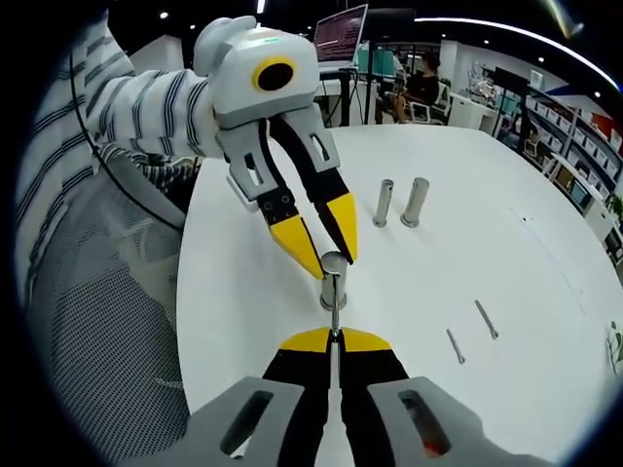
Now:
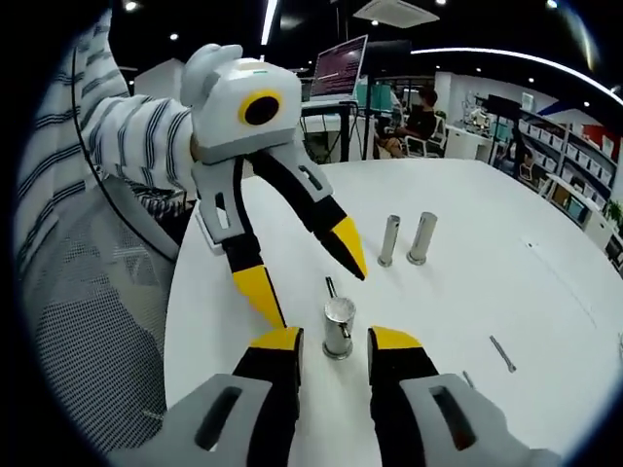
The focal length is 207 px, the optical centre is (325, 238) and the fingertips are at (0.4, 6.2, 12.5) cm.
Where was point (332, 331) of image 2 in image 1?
[327, 284]
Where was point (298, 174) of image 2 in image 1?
[307, 142]
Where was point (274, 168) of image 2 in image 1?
[286, 134]
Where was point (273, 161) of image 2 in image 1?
[286, 126]
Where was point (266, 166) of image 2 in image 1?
[280, 131]
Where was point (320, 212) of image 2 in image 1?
[321, 183]
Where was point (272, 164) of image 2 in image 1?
[285, 130]
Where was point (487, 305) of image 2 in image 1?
[474, 271]
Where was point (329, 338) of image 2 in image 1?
[325, 290]
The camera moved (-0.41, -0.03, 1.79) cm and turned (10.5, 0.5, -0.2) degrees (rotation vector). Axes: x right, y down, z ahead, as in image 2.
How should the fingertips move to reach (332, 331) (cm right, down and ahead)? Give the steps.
Match in image 1: (327, 284)
Lens distortion: small
Without the rotation = (327, 284) rotated by (-10.5, -0.5, 0.2) degrees = (325, 326)
Shift in x = 325 - 332 = -7 px, too small to triangulate
Estimated depth: about 12.4 cm
Right of the camera: about 0.5 cm
Down from the camera: about 6.0 cm
Offset = (right, down, depth) - fingertips = (0.5, 6.0, 12.4) - (0.4, 6.2, 12.5) = (0.1, -0.2, -0.1) cm
Between the fingers? yes
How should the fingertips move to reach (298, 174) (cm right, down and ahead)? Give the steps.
Match in image 1: (307, 142)
Lens distortion: too large to triangulate
Estimated depth: about 15.4 cm
Right of the camera: about -2.1 cm
Down from the camera: about -4.9 cm
Offset = (right, down, depth) - fingertips = (-2.1, -4.9, 15.4) - (0.4, 6.2, 12.5) = (-2.5, -11.1, 2.9) cm
Between the fingers? no
